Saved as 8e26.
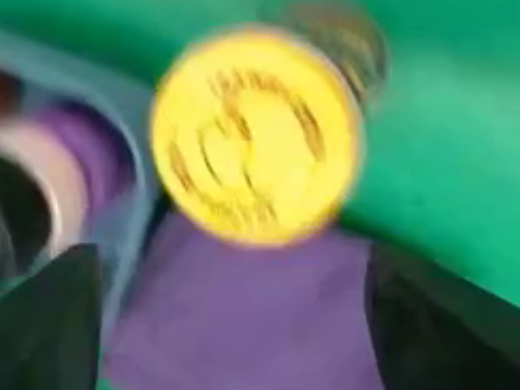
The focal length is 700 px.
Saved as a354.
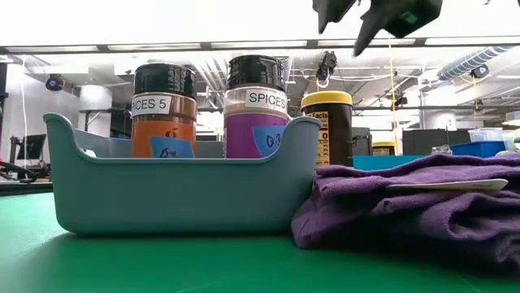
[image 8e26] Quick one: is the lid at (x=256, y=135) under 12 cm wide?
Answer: Yes
